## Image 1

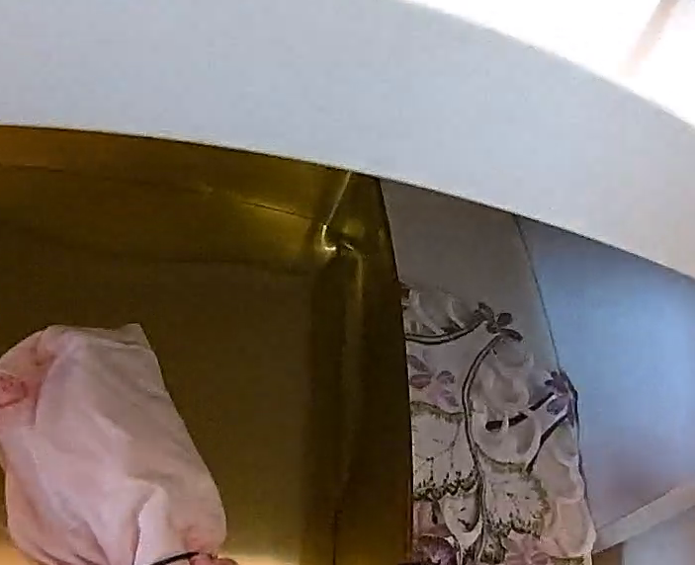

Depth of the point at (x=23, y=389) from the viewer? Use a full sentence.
As far as I can tell, the point at (x=23, y=389) is 6.1 inches from the camera.
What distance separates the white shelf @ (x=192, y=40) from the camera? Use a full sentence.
The camera is separated from the white shelf @ (x=192, y=40) by 3.0 inches.
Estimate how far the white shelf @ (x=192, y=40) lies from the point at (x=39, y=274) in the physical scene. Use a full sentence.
Measured point to point, the point at (x=39, y=274) and the white shelf @ (x=192, y=40) are 7.7 inches apart.
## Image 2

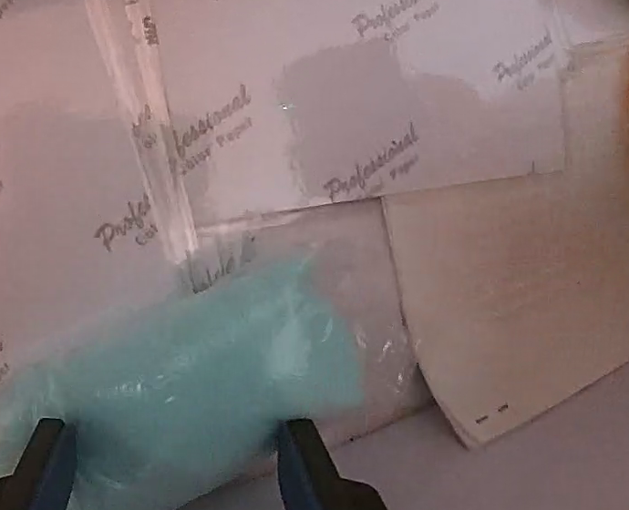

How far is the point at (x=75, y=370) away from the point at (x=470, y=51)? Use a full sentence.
distance from the point at (x=75, y=370) to the point at (x=470, y=51) is roughly 5.1 inches
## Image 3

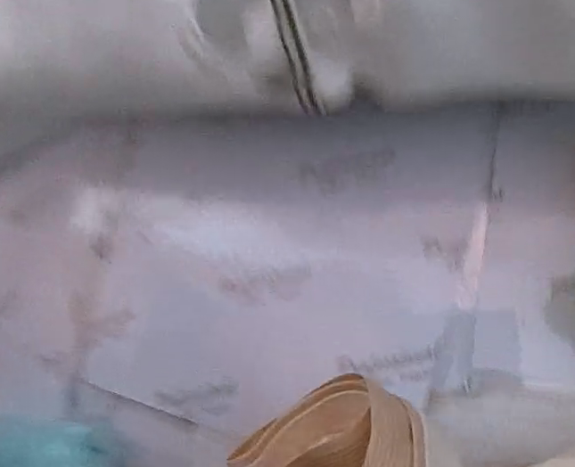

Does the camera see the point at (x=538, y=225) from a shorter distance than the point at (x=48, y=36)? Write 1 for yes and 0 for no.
0
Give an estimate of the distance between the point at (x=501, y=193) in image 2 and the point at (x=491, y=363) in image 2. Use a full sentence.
From the point at (x=501, y=193) in image 2 to the point at (x=491, y=363) in image 2 it is 1.9 inches.
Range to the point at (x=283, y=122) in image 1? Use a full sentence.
The point at (x=283, y=122) in image 1 lies at roughly 3.4 inches from the camera.
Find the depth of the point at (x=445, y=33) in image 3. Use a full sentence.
The depth of the point at (x=445, y=33) in image 3 is 5.9 inches.
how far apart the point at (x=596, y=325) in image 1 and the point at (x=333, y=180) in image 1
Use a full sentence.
The point at (x=596, y=325) in image 1 and the point at (x=333, y=180) in image 1 sit about 5.7 inches from each other.
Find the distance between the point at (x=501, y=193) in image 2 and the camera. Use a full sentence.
The point at (x=501, y=193) in image 2 appears at a camera distance of 6.0 inches.
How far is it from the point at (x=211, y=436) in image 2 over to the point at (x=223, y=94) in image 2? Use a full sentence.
The distance separating the point at (x=211, y=436) in image 2 and the point at (x=223, y=94) in image 2 is roughly 3.1 inches.
